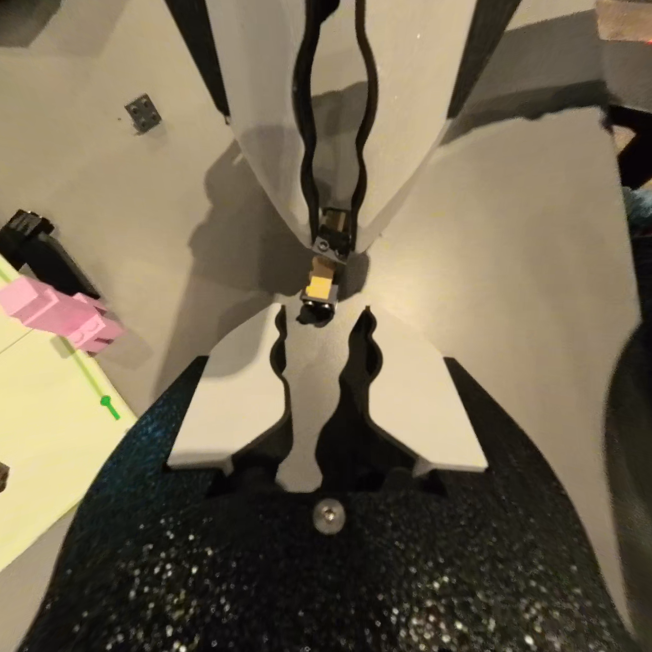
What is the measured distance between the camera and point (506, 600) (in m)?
0.04

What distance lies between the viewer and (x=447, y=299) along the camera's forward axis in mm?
150

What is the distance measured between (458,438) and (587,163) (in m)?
0.21

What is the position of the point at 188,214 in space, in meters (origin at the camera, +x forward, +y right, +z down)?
(0.163, -0.082, -0.067)

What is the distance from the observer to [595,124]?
18.2 centimetres

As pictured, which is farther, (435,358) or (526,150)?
(526,150)

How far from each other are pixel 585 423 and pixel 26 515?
26.1 cm

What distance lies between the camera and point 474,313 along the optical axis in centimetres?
14.8

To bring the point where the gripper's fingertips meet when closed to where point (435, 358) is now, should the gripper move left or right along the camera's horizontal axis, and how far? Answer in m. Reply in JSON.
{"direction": "right", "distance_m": 0.037}

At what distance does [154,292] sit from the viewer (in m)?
0.15

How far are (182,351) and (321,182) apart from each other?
128mm

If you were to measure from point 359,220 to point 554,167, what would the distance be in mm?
161

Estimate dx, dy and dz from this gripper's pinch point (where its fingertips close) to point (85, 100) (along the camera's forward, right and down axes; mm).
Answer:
(41, -163, -144)

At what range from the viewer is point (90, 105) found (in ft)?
0.60

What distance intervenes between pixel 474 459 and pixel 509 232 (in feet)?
0.49

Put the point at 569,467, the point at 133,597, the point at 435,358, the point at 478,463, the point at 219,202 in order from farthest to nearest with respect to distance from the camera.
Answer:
the point at 219,202 > the point at 569,467 > the point at 435,358 > the point at 478,463 > the point at 133,597

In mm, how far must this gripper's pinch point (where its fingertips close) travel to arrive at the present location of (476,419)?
88

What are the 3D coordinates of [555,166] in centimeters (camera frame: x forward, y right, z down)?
(17.3, 14.5, -10.1)

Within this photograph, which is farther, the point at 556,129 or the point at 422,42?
the point at 556,129

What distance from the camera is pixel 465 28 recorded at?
0.07m

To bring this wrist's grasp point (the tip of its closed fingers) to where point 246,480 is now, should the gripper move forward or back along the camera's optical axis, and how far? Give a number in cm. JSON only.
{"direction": "back", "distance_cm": 8.6}

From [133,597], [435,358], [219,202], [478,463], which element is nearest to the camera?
[133,597]

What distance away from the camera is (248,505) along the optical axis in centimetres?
5.1

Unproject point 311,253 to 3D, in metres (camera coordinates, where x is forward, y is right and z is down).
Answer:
(0.157, -0.008, -0.042)

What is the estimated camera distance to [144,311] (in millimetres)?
147

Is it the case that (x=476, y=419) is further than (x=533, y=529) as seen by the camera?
Yes

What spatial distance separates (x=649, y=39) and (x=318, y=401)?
2.12 metres
